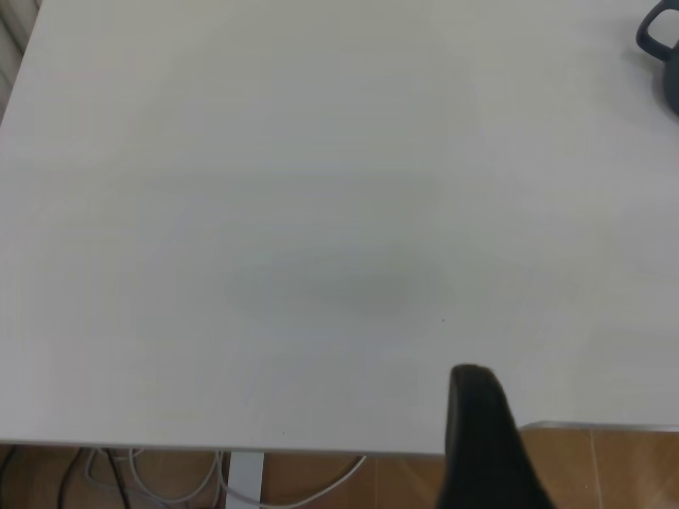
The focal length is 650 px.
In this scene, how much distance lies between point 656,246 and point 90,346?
459mm

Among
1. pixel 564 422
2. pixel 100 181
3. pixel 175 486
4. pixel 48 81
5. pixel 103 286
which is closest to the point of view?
pixel 564 422

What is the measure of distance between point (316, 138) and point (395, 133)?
7.2 centimetres

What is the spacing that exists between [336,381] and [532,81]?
0.34 metres

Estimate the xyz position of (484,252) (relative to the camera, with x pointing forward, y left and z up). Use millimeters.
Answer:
(537, -113, 8)

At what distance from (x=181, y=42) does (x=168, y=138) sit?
115mm

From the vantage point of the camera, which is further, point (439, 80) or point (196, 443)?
point (439, 80)

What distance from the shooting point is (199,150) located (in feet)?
1.93

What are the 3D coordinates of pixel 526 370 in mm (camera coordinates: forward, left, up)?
(493, -136, -82)

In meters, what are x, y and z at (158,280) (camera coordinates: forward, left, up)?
(0.535, 0.154, -0.015)

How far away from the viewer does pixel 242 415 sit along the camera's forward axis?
48.5 centimetres

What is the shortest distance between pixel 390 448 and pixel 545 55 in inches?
15.67

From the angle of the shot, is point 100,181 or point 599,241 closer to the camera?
point 599,241

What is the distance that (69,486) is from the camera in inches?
63.99

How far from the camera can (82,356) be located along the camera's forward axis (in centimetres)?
50.8

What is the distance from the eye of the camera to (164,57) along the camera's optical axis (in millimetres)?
638

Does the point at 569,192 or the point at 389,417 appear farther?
the point at 569,192

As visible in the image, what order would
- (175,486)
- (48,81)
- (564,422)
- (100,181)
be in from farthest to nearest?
(175,486) > (48,81) > (100,181) > (564,422)

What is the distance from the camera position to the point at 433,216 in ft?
1.81

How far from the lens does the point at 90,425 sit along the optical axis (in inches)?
19.09

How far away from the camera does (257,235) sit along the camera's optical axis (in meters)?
0.55

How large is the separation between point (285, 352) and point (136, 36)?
36.7 centimetres

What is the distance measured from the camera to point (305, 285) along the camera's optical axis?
52.9 cm
